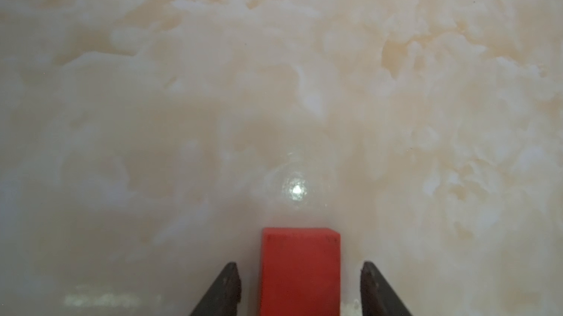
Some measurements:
How far apart are the fingertips and the flat red wooden brick @ 300,304 in cm? Answer in JSON. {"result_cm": 1.5}
